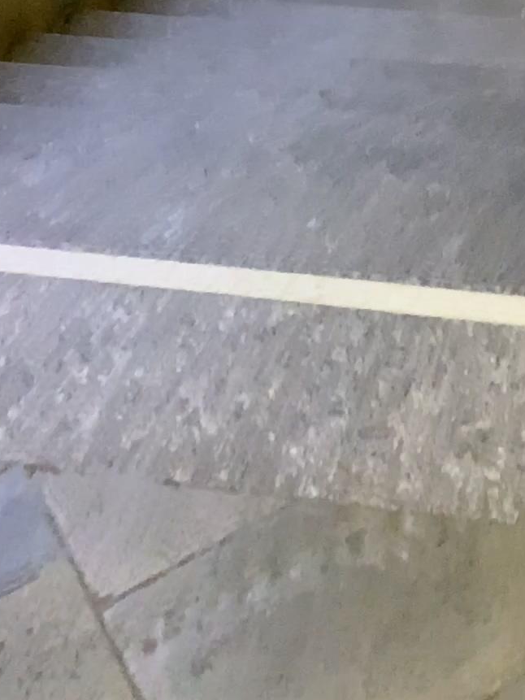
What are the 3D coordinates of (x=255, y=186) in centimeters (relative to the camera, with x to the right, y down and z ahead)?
(-1, -28, 223)

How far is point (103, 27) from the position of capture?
3.44 meters

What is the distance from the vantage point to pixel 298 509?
151cm

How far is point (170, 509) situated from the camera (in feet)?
5.01

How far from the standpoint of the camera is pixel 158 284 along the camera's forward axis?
1749 mm

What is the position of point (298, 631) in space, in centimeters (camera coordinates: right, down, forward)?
(4, 29, 141)

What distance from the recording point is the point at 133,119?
2.61 m

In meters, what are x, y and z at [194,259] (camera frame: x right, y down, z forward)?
(-0.10, -0.14, 1.95)

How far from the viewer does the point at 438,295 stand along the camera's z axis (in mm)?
1728

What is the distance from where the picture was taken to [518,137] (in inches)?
95.7

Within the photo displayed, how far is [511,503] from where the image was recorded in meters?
1.48

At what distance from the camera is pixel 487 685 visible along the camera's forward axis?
4.43 feet
